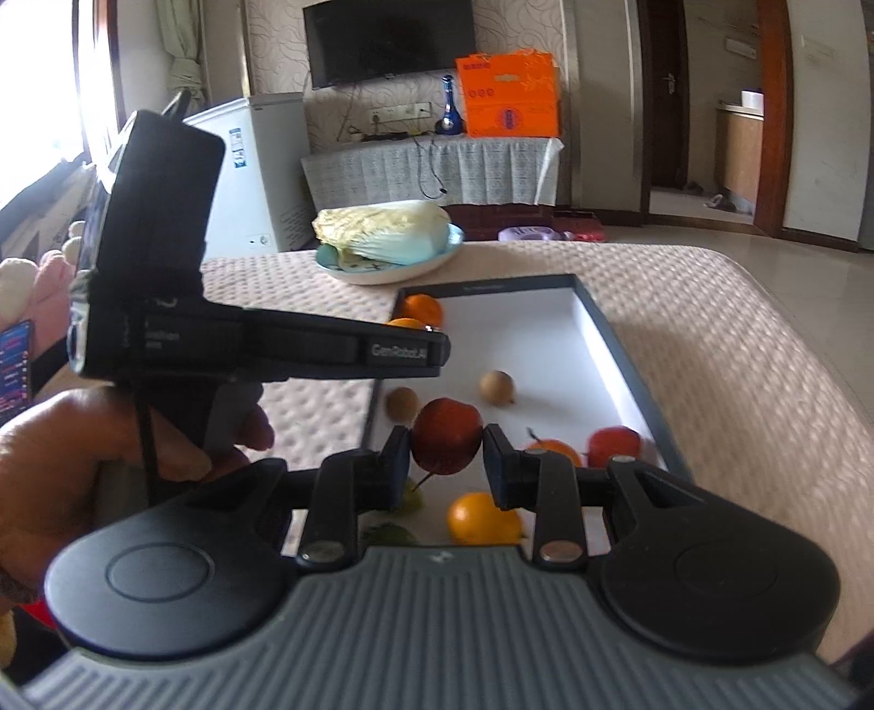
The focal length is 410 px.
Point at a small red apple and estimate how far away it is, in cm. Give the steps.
Pixel: (449, 443)
Opposite edges: (412, 428), (478, 448)
Span in the image = √((478 - 412)² + (448 - 428)²) = 69 px
Real span ≈ 2.2 cm
Distance = focal length × real span / span in the image = 410 × 2.2 / 69 = 13.1 cm
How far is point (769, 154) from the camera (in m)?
1.665
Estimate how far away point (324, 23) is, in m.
1.615
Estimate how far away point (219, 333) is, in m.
0.103
